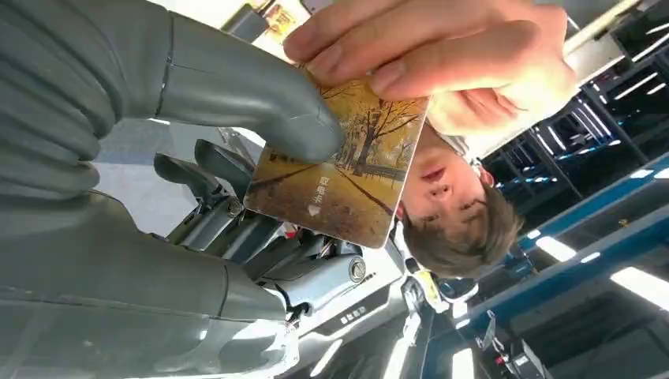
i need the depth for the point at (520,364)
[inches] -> approximately 71.4 inches
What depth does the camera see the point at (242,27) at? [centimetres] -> approximately 47.3 centimetres
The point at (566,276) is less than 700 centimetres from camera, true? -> yes
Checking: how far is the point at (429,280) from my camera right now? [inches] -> approximately 78.2 inches
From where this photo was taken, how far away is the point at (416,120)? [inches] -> approximately 4.6 inches
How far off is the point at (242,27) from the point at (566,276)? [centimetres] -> approximately 354.2 centimetres
